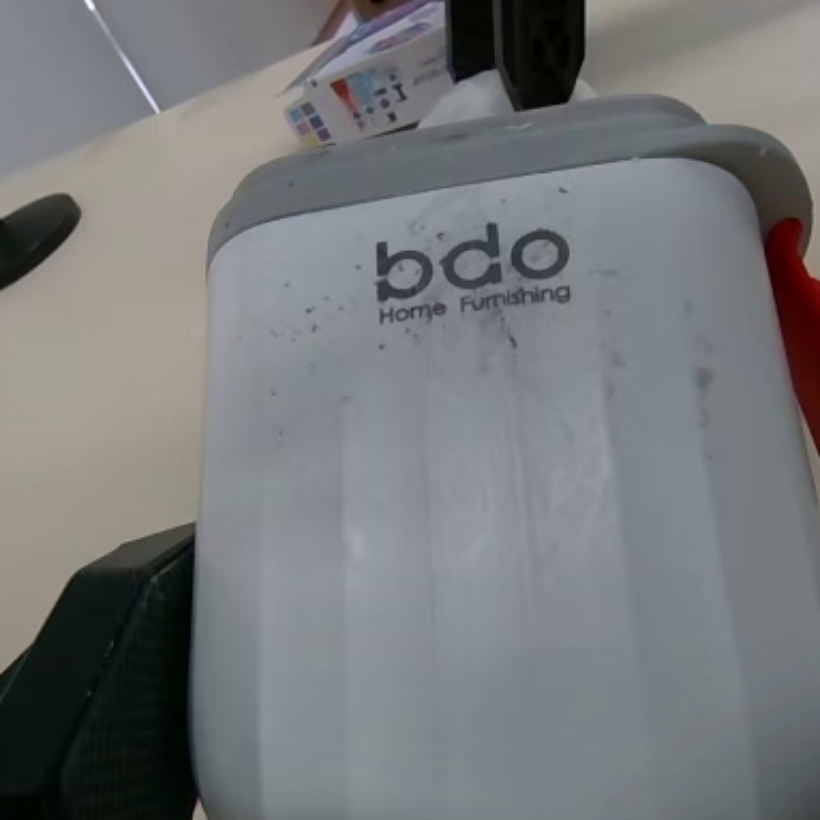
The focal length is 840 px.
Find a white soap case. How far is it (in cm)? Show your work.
Pixel: (512, 457)
Opposite edges: (198, 521), (818, 521)
Apparent size = 818 - 198 = 620 px
Actual size ≈ 5.7 cm
Depth = focal length · actual size / apparent size = 840 · 5.7 / 620 = 7.7 cm
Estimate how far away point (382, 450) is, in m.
0.075
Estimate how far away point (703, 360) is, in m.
0.075
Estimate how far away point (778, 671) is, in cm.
6.7
